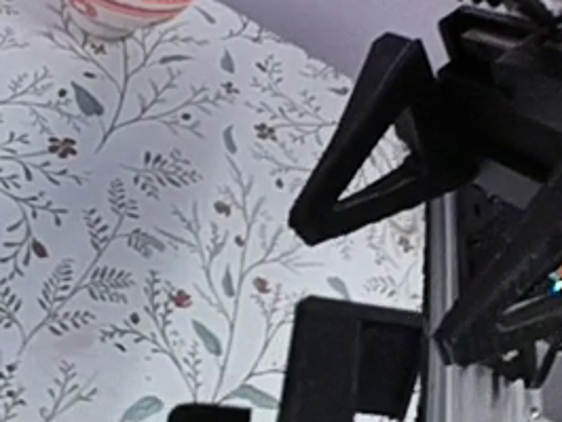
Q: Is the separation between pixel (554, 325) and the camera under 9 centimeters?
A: no
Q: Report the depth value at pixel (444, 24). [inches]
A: That's 10.0 inches.
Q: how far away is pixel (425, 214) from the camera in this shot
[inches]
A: Roughly 22.5 inches from the viewpoint.
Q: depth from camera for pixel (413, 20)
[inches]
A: I'd say 25.9 inches.
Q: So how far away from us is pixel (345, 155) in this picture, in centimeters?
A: Approximately 24.9 centimeters.
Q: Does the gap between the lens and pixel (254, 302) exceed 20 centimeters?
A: yes
